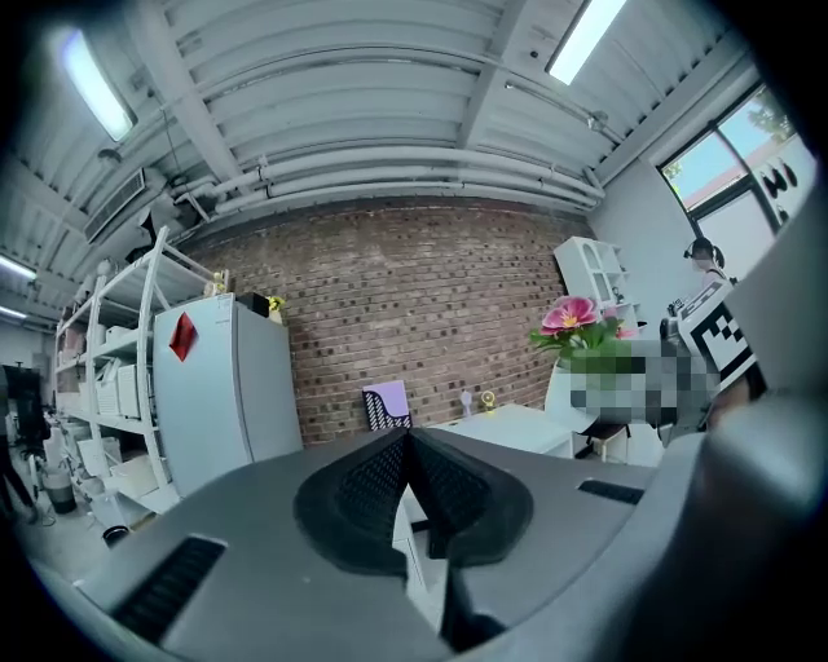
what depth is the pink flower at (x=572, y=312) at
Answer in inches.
6.8 inches

